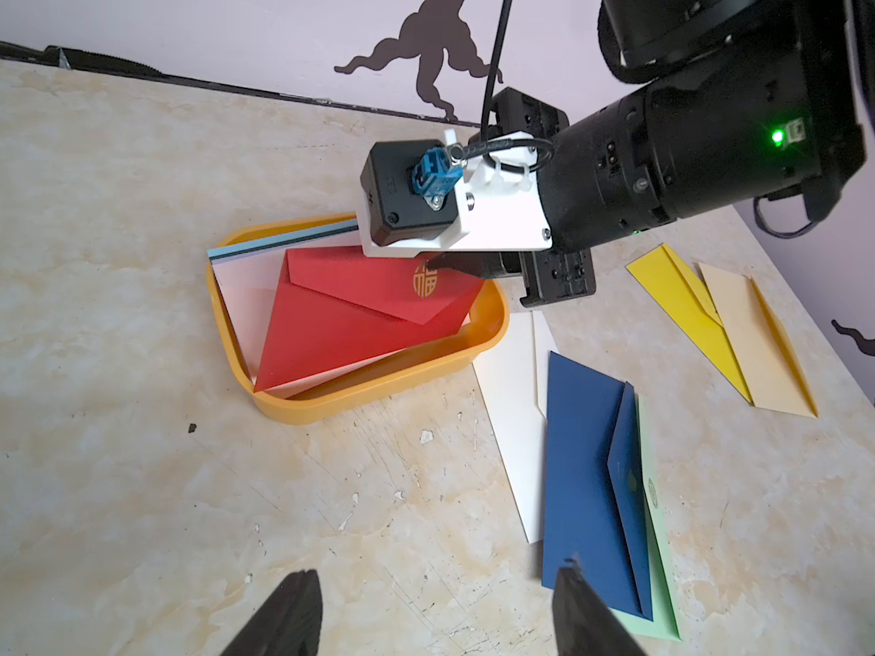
1. Would you say the red envelope @ column 329, row 331 is less than 10 cm from the gripper's fingertips? True or false?
false
2. how far up or down should you move the gripper, in its own frame, to line up on the pale green envelope @ column 661, row 627 in centimetres? Just the number. Count down as positive.
+26.6
3. For alignment with the pale green envelope @ column 661, row 627, what lateral step should the arm take in centimetres? Just the number. Use signs: + is right.
+20.1
4. need to line the fingers up with the navy envelope @ column 582, row 525, which way, left or right?
right
5. fingertips to the pale green envelope @ column 661, row 627, forward component along the tool axis only in centimetres? Just the number.
15.9
